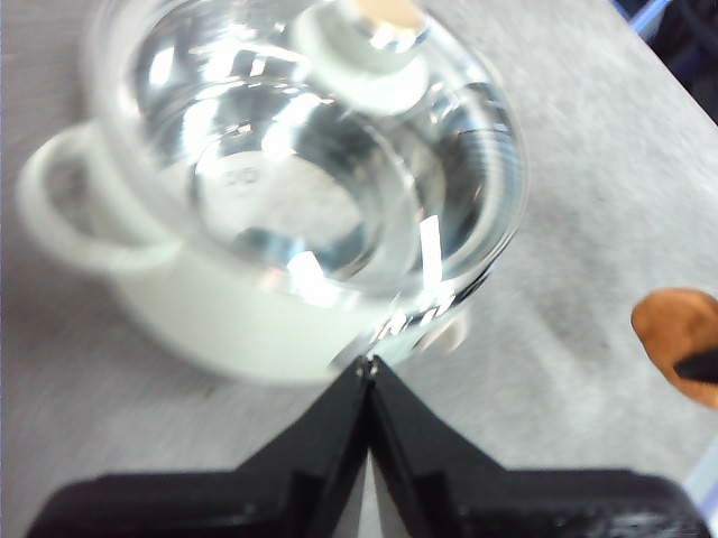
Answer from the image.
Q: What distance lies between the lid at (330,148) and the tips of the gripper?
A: Estimated at 11.5 inches.
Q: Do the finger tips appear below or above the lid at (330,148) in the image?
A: In the image, the finger tips are below the lid at (330,148).
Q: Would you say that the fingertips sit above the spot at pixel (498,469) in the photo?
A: Yes.
